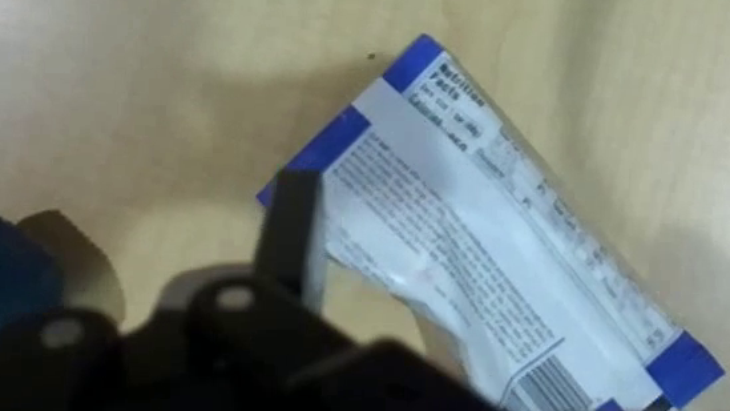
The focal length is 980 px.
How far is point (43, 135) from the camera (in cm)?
30.4
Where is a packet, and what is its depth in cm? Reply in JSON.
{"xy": [484, 232], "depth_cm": 28.4}
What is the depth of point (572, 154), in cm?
30.3
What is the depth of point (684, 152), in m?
0.303
